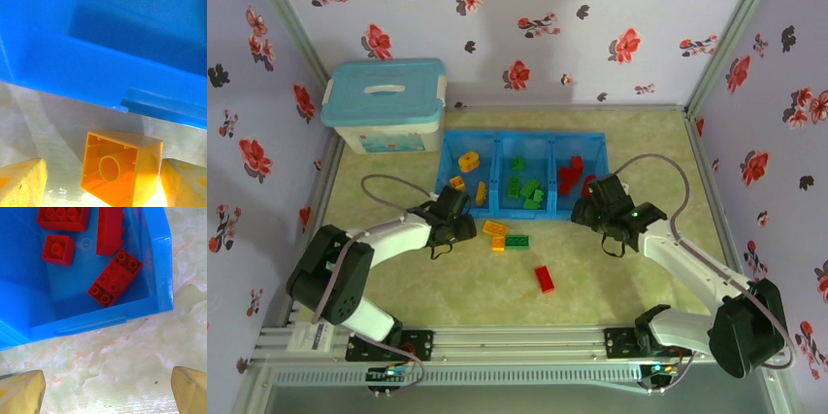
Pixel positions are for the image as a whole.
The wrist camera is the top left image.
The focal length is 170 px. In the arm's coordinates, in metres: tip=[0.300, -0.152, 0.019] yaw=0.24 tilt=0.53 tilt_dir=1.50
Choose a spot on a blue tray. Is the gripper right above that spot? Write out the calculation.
Blue tray: pixel (93, 56)
Spot straight below the gripper: (103, 156)
Gap right in the image ~ -0.011 m
Gap up in the image ~ 0.042 m
Image right, in the arm's axes = (cos(yaw), sin(yaw)) = (cos(0.24), sin(0.24)) = (0.971, 0.238)
Image up, in the arm's axes = (-sin(yaw), cos(yaw)) = (-0.238, 0.971)
Move = gap right * image right + gap up * image up = -0.011 * (0.971, 0.238) + 0.042 * (-0.238, 0.971) = (-0.021, 0.038) m
Goal = tip + move = (0.300, -0.152) + (-0.021, 0.038) = (0.279, -0.114) m
Distance to move = sqrt((-0.021)**2 + 0.038**2) = 0.043 m
Lined up (within 0.02 m)? 0.043 >= 0.02, so no
